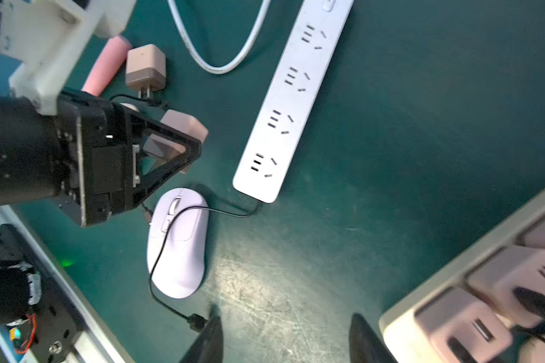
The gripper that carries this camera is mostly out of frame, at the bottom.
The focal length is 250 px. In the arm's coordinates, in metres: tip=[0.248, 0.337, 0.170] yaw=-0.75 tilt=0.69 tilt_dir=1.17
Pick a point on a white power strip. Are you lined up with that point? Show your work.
White power strip: at (294, 85)
Spot straight below the gripper: (330, 278)
Offset right in the picture ≈ -0.028 m
Offset up in the picture ≈ 0.172 m
Picture right, in the arm's axes = (cos(yaw), sin(yaw)) = (cos(-0.75), sin(-0.75)) = (0.732, -0.682)
Picture up, in the arm's axes = (-sin(yaw), cos(yaw)) = (0.682, 0.732)
Move = offset right × picture right + offset up × picture up = -0.028 × (0.732, -0.682) + 0.172 × (0.682, 0.732) = (0.097, 0.145) m
New position = tip + move = (0.248, 0.337) + (0.097, 0.145) = (0.345, 0.482) m
Distance to move = √(0.097² + 0.145²) = 0.174 m
Lined up (within 0.02 m)? 0.174 ≥ 0.02, so no
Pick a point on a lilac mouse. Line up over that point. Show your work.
Lilac mouse: at (176, 248)
Spot straight below the gripper: (330, 278)
Offset right in the picture ≈ -0.151 m
Offset up in the picture ≈ 0.024 m
Picture right, in the arm's axes = (cos(yaw), sin(yaw)) = (cos(-0.75), sin(-0.75)) = (0.732, -0.682)
Picture up, in the arm's axes = (-sin(yaw), cos(yaw)) = (0.682, 0.732)
Move = offset right × picture right + offset up × picture up = -0.151 × (0.732, -0.682) + 0.024 × (0.682, 0.732) = (-0.094, 0.121) m
New position = tip + move = (0.248, 0.337) + (-0.094, 0.121) = (0.154, 0.458) m
Distance to move = √((-0.094)² + 0.121²) = 0.153 m
Lined up to begin with (within 0.02 m)? 0.153 ≥ 0.02, so no
